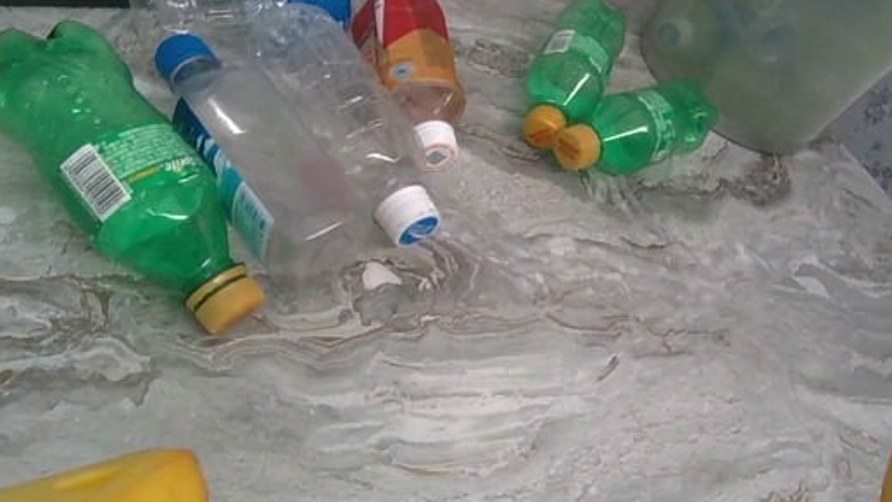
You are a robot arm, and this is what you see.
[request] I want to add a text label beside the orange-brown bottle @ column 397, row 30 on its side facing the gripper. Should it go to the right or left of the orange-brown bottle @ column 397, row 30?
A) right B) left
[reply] A)
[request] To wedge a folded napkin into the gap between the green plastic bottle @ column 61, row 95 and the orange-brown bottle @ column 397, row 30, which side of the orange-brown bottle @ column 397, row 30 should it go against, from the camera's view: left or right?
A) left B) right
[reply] A)
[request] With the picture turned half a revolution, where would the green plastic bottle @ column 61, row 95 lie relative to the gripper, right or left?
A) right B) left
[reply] A)
